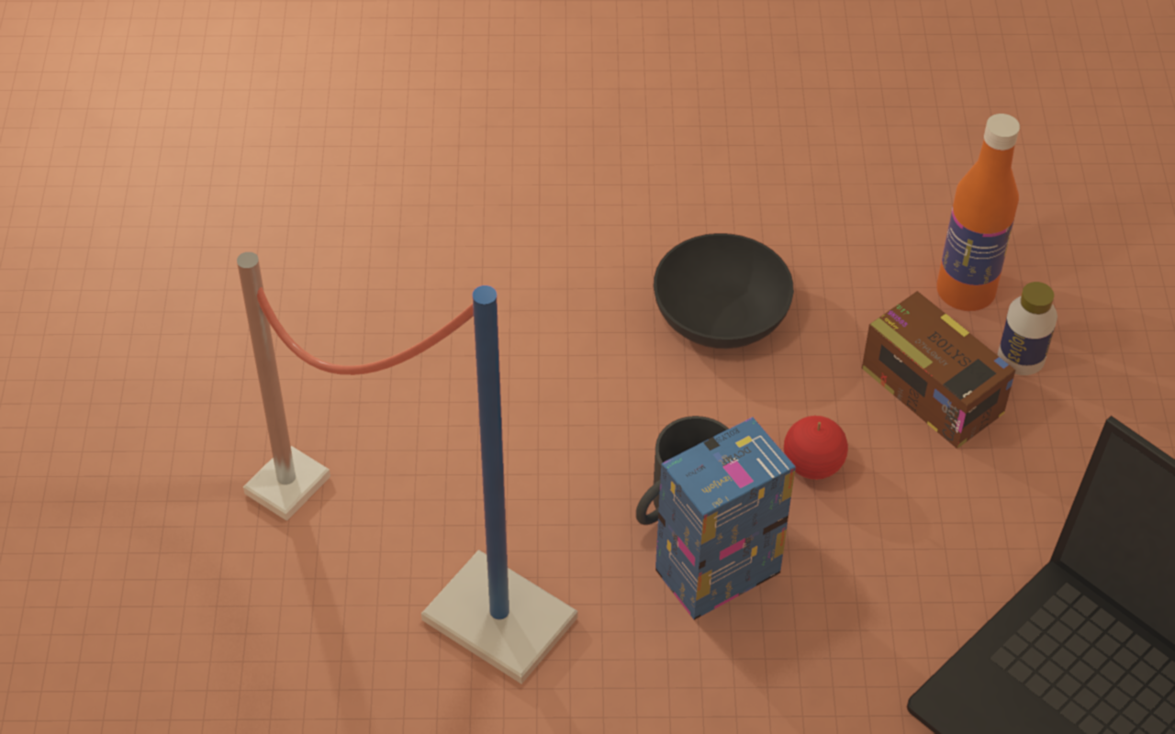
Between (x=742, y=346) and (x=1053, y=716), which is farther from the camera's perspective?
(x=742, y=346)

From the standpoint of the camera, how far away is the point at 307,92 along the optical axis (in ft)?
7.562

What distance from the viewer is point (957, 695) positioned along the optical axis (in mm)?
1831

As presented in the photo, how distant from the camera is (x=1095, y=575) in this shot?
188.5 cm

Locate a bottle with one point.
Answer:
[981,221]

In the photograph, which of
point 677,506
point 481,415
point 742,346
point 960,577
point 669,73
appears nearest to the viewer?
point 481,415

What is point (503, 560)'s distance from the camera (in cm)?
180.1

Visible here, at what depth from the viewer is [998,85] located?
2.319 meters

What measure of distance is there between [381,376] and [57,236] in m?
0.388

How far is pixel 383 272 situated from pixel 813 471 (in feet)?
1.624

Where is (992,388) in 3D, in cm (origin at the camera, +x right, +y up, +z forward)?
(37.7, -2.0, 197.3)

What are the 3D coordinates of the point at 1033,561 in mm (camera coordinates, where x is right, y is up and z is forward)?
(406, -178, 1932)

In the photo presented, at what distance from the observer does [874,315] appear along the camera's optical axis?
2.114 meters

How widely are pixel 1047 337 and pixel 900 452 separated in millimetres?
182

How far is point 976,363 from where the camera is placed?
198.7cm

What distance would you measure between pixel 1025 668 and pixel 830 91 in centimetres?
74.0

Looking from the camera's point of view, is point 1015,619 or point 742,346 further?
point 742,346

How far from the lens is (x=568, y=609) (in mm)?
1879
